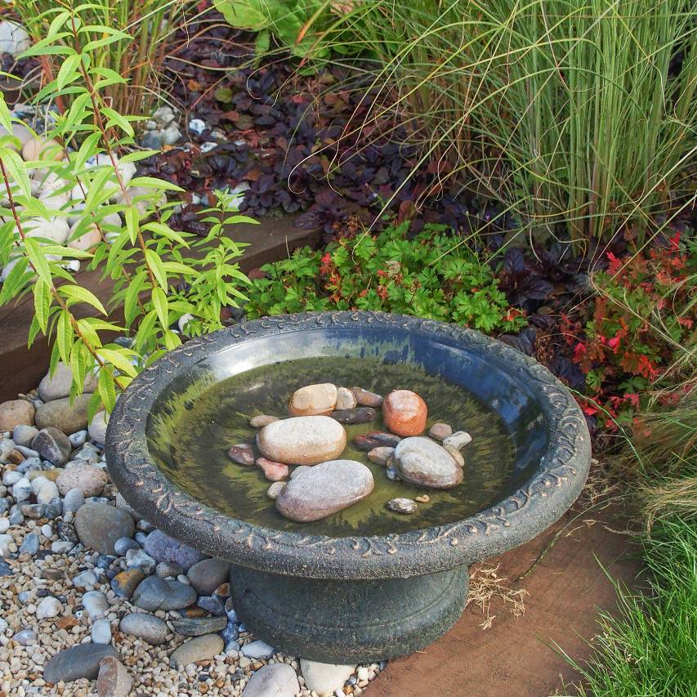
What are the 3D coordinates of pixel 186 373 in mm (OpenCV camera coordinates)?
(-457, 69, 2248)

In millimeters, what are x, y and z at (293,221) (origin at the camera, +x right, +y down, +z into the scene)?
(-271, -627, 3939)

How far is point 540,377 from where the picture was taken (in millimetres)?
2166

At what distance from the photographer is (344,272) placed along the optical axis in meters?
3.48

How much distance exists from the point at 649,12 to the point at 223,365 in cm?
186

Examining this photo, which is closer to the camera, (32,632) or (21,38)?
(32,632)

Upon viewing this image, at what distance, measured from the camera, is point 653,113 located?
2.97 metres

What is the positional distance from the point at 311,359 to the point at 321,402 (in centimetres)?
23

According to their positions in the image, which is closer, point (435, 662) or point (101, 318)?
point (435, 662)

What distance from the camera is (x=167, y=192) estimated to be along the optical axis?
397cm

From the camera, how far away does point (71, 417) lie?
3.04 m

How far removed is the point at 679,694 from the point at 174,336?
1.75 meters

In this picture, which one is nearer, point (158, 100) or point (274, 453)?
point (274, 453)

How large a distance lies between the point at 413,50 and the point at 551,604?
230 cm

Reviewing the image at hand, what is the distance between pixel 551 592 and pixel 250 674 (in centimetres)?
94

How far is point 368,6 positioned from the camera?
10.3ft

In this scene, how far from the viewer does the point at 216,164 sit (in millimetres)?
4023

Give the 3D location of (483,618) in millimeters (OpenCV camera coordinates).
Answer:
(398, 798, 2346)

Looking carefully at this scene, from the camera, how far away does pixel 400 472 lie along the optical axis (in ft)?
6.65

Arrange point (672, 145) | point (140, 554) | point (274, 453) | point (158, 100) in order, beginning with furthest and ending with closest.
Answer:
point (158, 100) > point (672, 145) > point (140, 554) > point (274, 453)

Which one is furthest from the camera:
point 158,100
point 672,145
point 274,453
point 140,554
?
point 158,100

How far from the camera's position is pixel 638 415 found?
2.78 m

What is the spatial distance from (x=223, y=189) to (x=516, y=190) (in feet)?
4.84
